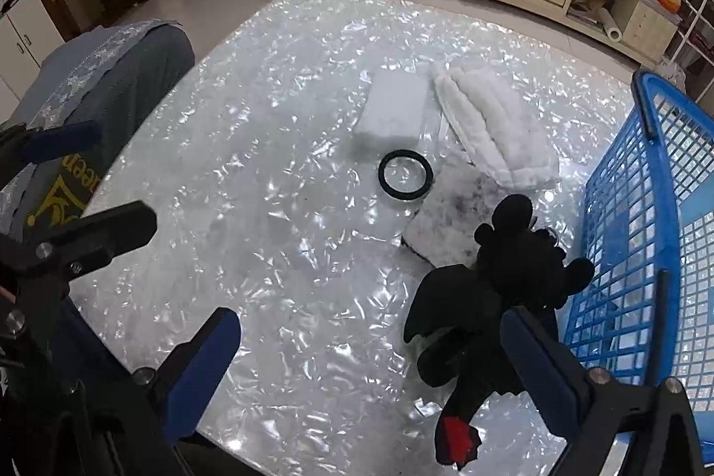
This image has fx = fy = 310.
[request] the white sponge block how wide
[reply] It measures about 0.050 meters.
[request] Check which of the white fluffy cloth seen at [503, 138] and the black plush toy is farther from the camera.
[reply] The white fluffy cloth, by depth.
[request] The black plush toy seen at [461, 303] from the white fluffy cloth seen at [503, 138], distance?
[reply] It comes to 0.146 meters.
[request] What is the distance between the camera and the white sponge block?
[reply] Around 0.243 meters.
